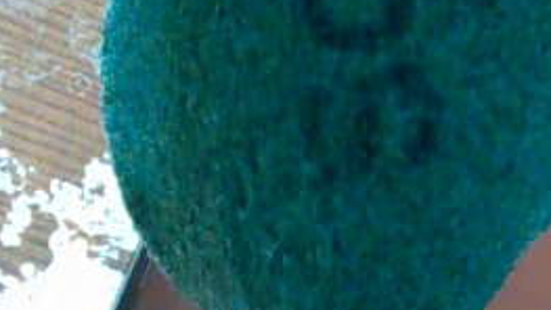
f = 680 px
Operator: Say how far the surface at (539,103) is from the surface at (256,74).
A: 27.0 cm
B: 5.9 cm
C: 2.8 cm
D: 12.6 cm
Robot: C
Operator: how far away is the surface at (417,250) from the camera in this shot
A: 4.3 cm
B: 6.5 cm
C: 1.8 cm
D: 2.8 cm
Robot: B
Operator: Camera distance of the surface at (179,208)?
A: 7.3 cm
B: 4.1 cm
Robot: A
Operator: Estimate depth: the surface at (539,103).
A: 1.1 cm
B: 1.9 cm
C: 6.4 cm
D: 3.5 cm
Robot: C
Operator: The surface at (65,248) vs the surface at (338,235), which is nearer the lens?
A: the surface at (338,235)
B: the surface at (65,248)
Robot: A
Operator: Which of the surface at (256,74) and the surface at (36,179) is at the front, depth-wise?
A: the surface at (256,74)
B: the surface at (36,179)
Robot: A
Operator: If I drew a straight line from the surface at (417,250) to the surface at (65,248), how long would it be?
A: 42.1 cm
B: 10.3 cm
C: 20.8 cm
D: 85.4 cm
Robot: C
